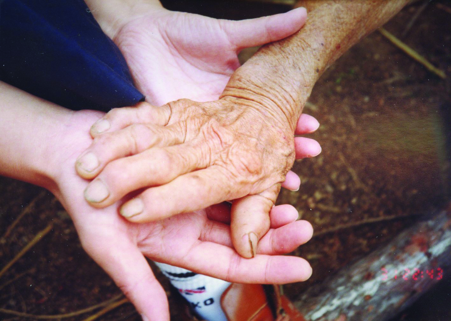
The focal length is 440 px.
Prompt: For my lab report, what is the width of the fallen dry twig at pixel <412, 53>, in cm? Return JSON.
Response: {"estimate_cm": 1.0}

Prompt: Find the depth of the fallen dry twig at pixel <412, 53>. (in cm) Return JSON.
Response: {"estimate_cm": 65.0}

